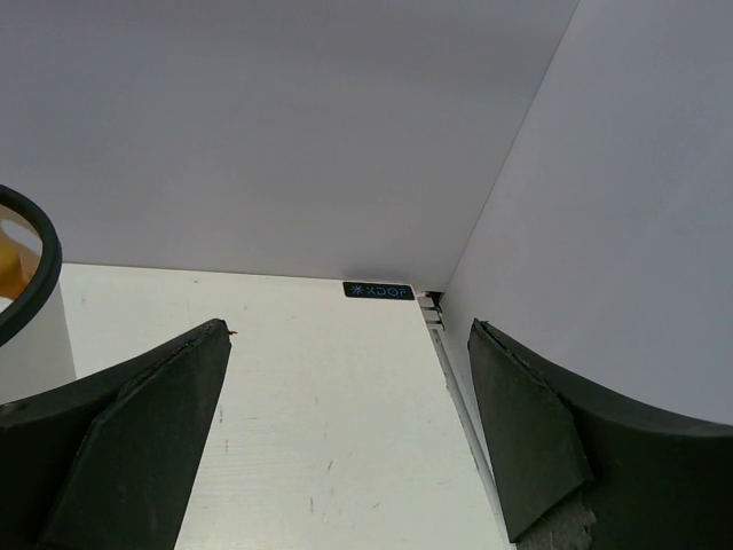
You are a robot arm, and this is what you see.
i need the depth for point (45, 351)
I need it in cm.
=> 26.9 cm
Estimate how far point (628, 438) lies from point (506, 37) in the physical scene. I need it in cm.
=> 53.1 cm
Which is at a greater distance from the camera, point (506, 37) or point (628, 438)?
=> point (506, 37)
